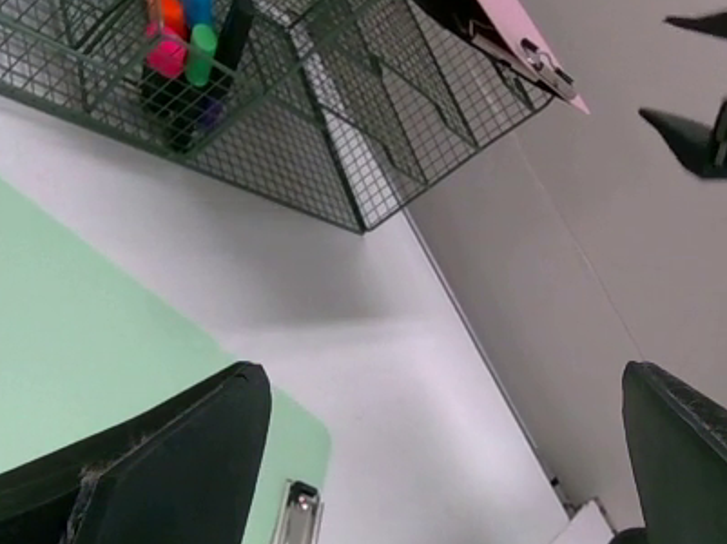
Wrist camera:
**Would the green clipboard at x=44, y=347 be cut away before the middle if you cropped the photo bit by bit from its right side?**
no

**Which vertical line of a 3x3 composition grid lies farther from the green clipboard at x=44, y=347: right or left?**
right

